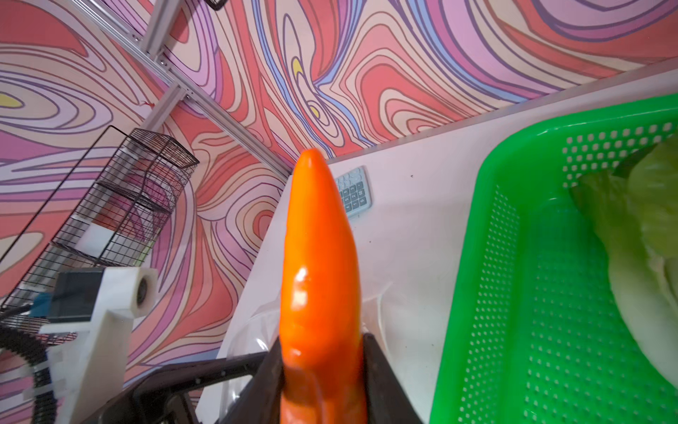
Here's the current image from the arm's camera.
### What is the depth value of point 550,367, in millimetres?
232mm.

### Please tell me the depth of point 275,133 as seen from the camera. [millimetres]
Estimated at 712mm.

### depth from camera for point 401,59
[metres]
0.419m.

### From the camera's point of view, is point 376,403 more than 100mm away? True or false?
False

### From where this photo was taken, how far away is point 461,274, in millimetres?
235mm.

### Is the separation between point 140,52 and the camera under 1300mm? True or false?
True

